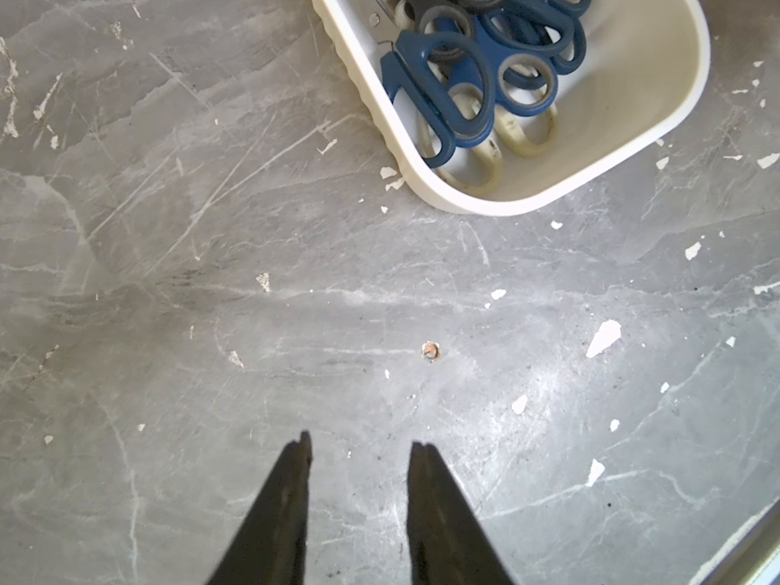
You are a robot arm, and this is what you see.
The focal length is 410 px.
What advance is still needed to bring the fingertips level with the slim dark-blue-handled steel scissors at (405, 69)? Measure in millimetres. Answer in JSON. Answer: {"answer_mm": 184}
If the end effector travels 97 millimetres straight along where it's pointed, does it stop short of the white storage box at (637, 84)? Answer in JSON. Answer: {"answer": true}
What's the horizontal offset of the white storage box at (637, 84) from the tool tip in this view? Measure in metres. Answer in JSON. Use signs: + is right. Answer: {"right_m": 0.155}
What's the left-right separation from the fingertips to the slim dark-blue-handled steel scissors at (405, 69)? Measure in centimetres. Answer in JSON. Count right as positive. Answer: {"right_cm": 3.0}
